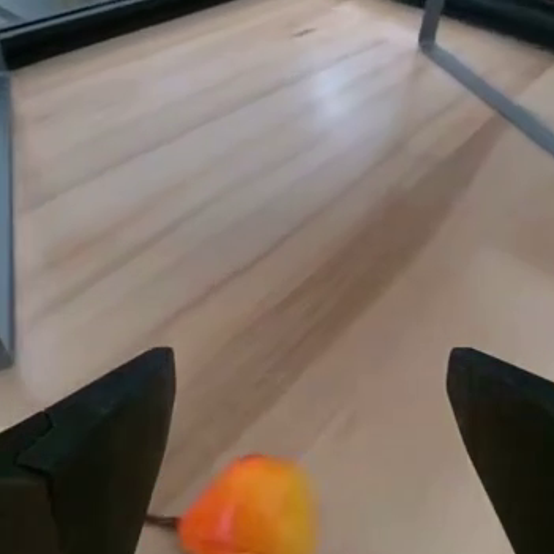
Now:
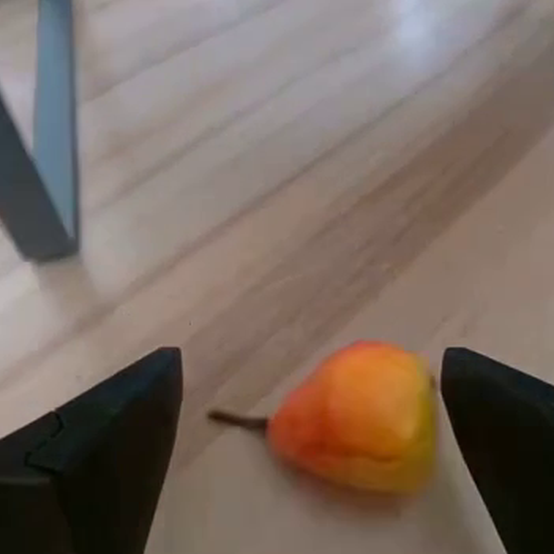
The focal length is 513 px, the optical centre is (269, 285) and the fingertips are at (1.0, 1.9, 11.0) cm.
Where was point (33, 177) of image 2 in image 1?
out of view
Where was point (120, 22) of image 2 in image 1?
[60, 135]
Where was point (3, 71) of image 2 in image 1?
out of view
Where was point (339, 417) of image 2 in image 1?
[232, 521]
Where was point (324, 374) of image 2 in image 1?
[220, 484]
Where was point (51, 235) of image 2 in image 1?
out of view
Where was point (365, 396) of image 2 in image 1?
[251, 504]
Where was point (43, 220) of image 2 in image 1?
out of view
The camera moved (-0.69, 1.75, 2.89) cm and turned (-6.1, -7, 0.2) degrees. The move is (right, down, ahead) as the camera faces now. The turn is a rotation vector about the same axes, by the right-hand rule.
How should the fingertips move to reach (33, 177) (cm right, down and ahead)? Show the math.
Match in image 1: out of view, so can't triangulate
Estimated depth ≈ 12.9 cm
Right of the camera = (x − centre x) × depth / focal length = (33 − 269) × 12.9 / 513 = -5.9 cm
Down from the camera = (y − centre y) × depth / focal length = (177 − 285) × 12.9 / 513 = -2.7 cm
From the fingertips = (right, down, depth) − fingertips = (-5.9, -2.7, 12.9) − (1.0, 1.9, 11.0) = (-6.9, -4.6, 1.9) cm
If I closed now, would that point be between the fingertips? no
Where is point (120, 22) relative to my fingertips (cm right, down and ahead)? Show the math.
Match in image 1: (60, 135)
Lens distortion: small
Without the rotation = (60, 135) rotated by (6.1, 7, -0.2) degrees = (123, 82)
Disparity in y = 82 − 22 = 60 px
Pixels from centre = 82 − 285 = -203 px
Depth = (focal length × move down − pixels from centre × move ahead) / disparity = (513 × 1.75 − (-203) × 2.89) / 60 = (897.75 − (-586.67)) / 60 = 1484.42 / 60 = 24.7 cm
Right of the camera = (x − centre x) × depth / focal length = (120 − 269) × 24.7 / 513 = -7.2 cm
Down from the camera = (y − centre y) × depth / focal length = (22 − 285) × 24.7 / 513 = -12.7 cm
From the fingertips = (right, down, depth) − fingertips = (-7.2, -12.7, 24.7) − (1.0, 1.9, 11.0) = (-8.2, -14.6, 13.7) cm
If I closed now, would that point be between the fingertips? no
